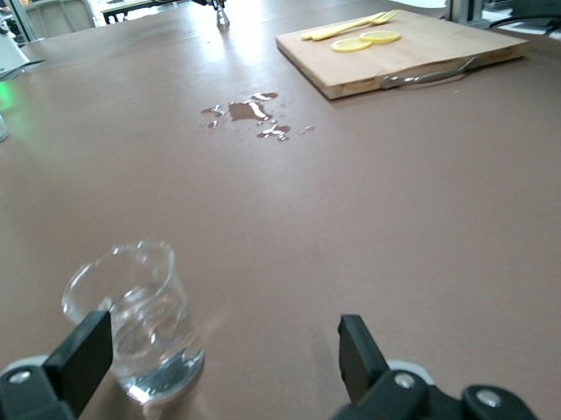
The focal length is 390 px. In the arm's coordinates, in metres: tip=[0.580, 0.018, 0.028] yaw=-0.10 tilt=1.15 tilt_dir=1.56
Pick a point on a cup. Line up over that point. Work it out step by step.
Cup: pixel (132, 283)
Spot straight below the gripper: (247, 371)
Offset right in the image ~ -0.066 m
Offset up in the image ~ 0.057 m
Image right, in the arm's axes = (cos(yaw), sin(yaw)) = (cos(-0.10), sin(-0.10)) = (0.995, -0.100)
Image up, in the arm's axes = (-sin(yaw), cos(yaw)) = (0.100, 0.995)
Move = offset right * image right + offset up * image up = -0.066 * (0.995, -0.100) + 0.057 * (0.100, 0.995) = (-0.060, 0.063) m
Target = tip + move = (0.580, 0.018) + (-0.060, 0.063) = (0.520, 0.081) m
Distance to move = sqrt((-0.060)**2 + 0.063**2) = 0.087 m
Lined up to begin with (within 0.02 m)? 0.087 >= 0.02, so no
